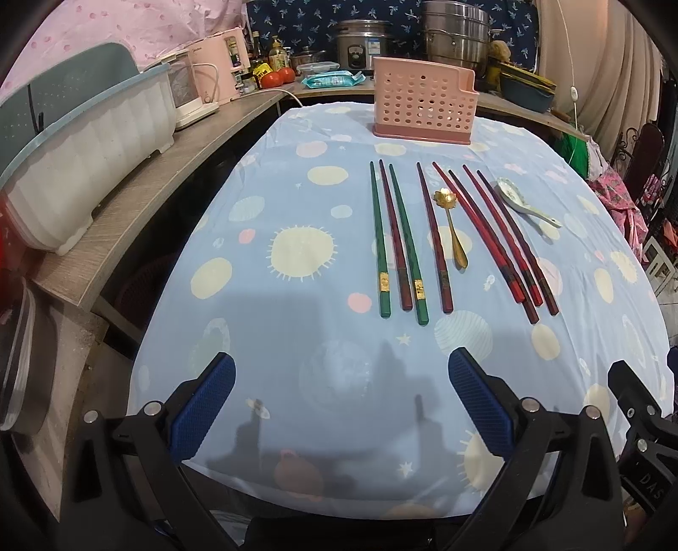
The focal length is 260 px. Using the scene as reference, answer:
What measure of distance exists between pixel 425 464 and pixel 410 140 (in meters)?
0.449

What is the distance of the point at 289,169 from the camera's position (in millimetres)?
346

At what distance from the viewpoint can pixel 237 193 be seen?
0.322 meters

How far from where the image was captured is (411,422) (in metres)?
0.147

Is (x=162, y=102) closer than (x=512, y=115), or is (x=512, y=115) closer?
(x=162, y=102)

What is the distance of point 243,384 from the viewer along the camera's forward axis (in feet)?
0.557

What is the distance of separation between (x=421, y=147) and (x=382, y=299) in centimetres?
30.1

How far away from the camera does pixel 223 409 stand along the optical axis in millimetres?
157

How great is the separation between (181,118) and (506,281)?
2.425 feet

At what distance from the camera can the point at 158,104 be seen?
0.313m

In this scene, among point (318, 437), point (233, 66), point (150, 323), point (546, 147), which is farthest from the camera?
point (233, 66)

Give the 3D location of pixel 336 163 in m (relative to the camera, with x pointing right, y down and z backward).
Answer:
(-0.004, -0.158, -0.347)

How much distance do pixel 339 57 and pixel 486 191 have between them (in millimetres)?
934

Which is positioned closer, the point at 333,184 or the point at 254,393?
the point at 254,393

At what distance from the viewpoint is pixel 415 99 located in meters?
0.349

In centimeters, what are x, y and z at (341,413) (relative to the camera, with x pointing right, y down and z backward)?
(0.1, 9.2, -15.5)

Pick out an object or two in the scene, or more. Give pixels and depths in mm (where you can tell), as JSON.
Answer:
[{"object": "white tub", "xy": [85, 161]}, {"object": "white ceramic spoon", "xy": [526, 208], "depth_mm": 263}, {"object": "pink perforated utensil holder", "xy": [424, 104], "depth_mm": 353}, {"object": "gold spoon", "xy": [451, 225], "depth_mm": 260}, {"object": "wooden counter", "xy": [148, 187], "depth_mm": 292}]

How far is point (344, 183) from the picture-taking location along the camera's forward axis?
1.033ft
